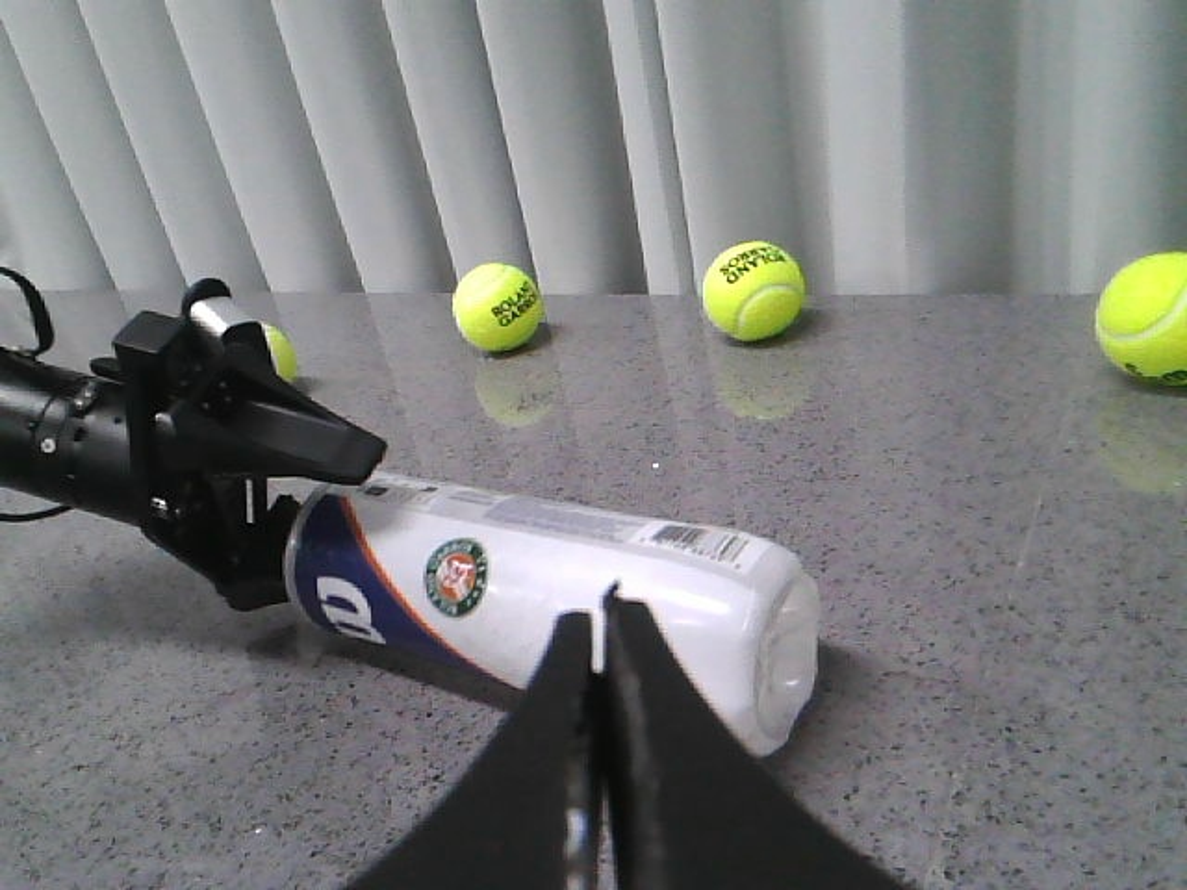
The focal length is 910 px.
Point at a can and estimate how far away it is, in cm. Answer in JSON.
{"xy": [705, 601], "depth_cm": 28.5}
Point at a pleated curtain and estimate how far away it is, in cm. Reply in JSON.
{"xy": [612, 132], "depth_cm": 72.9}
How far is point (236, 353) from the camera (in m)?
0.367
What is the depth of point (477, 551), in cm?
33.3
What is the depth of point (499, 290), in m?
0.677
